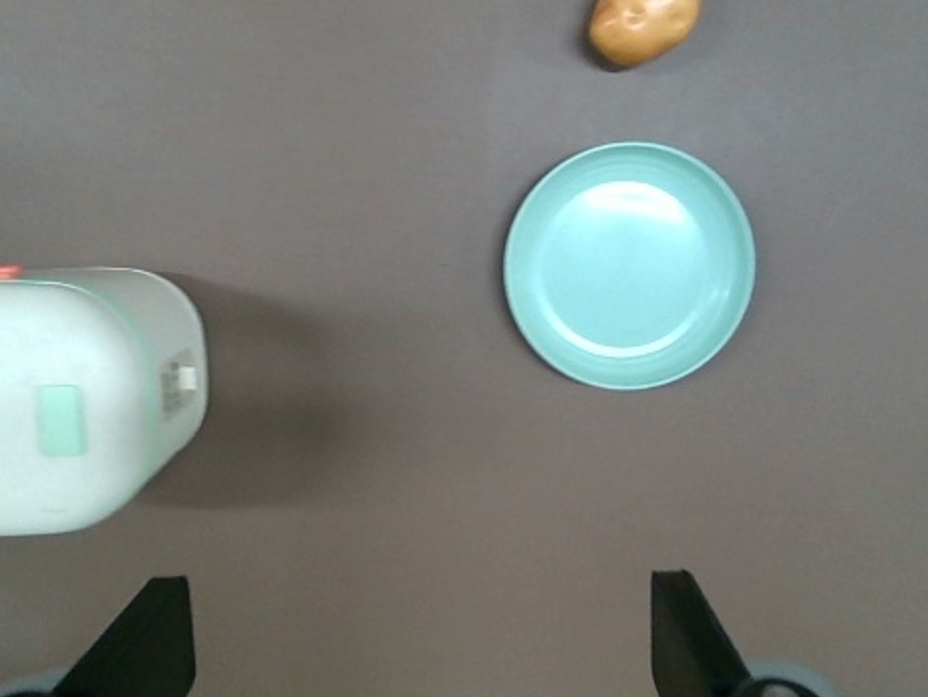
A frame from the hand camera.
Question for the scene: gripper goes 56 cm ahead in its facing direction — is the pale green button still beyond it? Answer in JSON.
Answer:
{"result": false}
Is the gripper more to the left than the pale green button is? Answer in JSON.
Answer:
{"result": false}
